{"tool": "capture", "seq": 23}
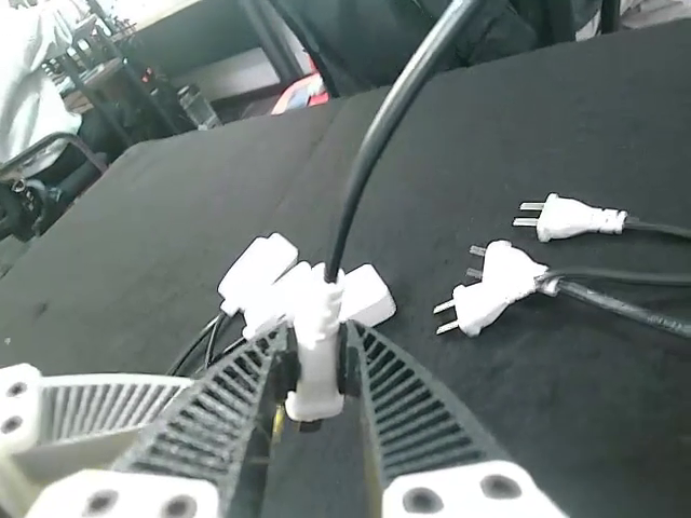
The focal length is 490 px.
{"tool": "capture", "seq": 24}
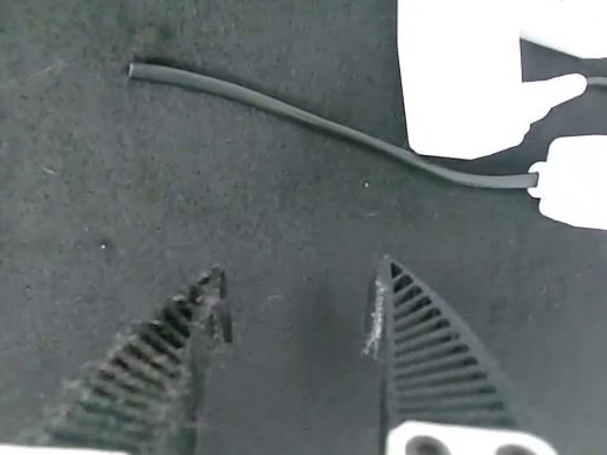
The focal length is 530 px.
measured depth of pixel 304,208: 170 millimetres
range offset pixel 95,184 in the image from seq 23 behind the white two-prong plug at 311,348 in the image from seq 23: 491 millimetres
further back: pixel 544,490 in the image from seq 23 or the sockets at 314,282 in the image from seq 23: Pixel 544,490 in the image from seq 23
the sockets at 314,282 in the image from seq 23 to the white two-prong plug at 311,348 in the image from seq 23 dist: 17 millimetres
